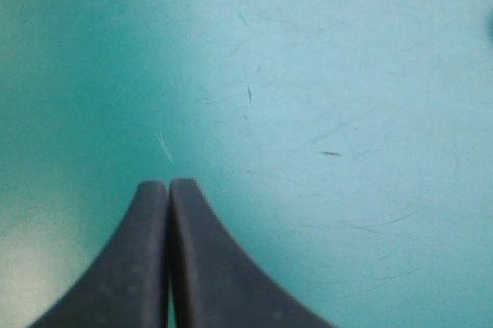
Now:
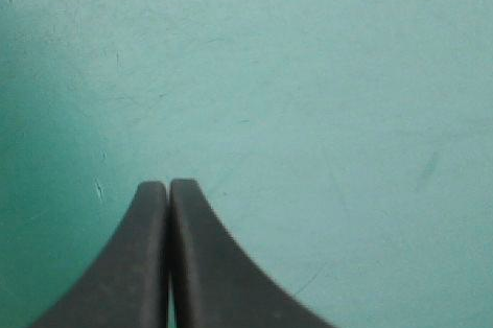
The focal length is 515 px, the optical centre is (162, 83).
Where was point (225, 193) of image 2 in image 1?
[355, 129]
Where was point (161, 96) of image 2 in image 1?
[321, 30]
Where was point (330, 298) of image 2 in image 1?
[418, 233]
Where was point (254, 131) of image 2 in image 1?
[397, 84]
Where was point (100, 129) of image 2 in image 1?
[261, 44]
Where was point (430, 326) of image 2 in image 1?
[492, 276]
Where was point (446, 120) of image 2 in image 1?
out of view
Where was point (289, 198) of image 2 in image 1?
[410, 149]
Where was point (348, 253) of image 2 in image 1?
[445, 205]
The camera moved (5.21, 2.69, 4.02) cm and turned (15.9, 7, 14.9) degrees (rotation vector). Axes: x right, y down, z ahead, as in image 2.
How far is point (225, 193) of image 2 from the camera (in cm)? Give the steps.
Same point in image 1: (355, 129)
Lens distortion: small
With the camera's turn undone = (355, 129) rotated by (-15.9, -7, -14.9) degrees = (318, 229)
Shift in x = 318 − 225 = 93 px
Pixels from centre = 318 − 162 = 156 px
Depth = (focal length × move right − pixels from centre × move ahead) ÷ shift = (515 × 5.21 − 156 × 4.02) ÷ 93 = (2683.15 − 627.12) ÷ 93 = 2056.03 ÷ 93 = 22.1 cm
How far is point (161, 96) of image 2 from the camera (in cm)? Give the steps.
Same point in image 1: (321, 30)
Lens distortion: small
With the camera's turn undone = (321, 30) rotated by (-15.9, -7, -14.9) degrees = (255, 142)
Shift in x = 255 − 161 = 94 px
Pixels from centre = 255 − 162 = 93 px
Depth = (focal length × move right − pixels from centre × move ahead) ÷ shift = (515 × 5.21 − 93 × 4.02) ÷ 94 = (2683.15 − 373.86) ÷ 94 = 2309.29 ÷ 94 = 24.6 cm
